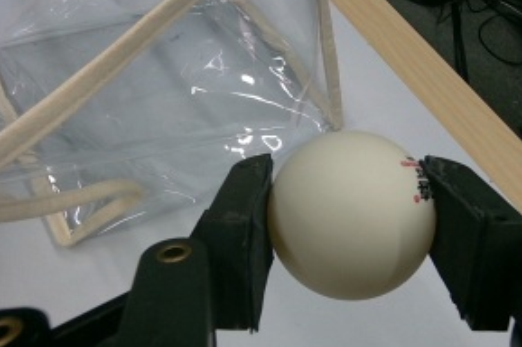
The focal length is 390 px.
Prompt: To grasp the white ball, what opening width is needed, in inches? Reply in plain English.
Response: For the white ball, the width is 1.4 inches.

Prompt: Please tell me the depth of the white ball as seen from the camera. Measure in inches. Reply in plain English.
Response: The distance from the camera to the white ball is 3.2 inches.

Prompt: What is the depth value of the bag, in inches? Reply in plain English.
Response: The bag sits 13.8 inches from the camera.

